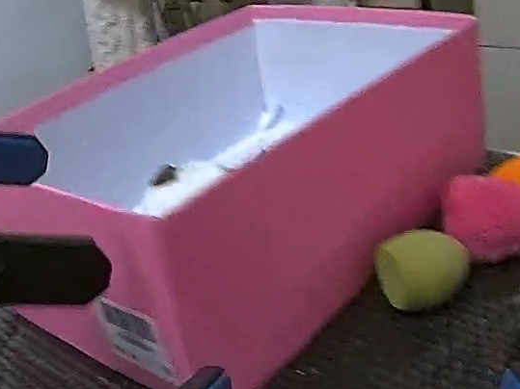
Question: Measuring sideways from the green sponge at (419,267), which edge of the frame, left or right, could a ruler reach only in the longest distance? Return JSON.
Answer: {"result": "left"}

Question: To drag the green sponge at (419,267) toward the middle of the image, which side of it do you hold, right or left? Return JSON.
Answer: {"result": "left"}

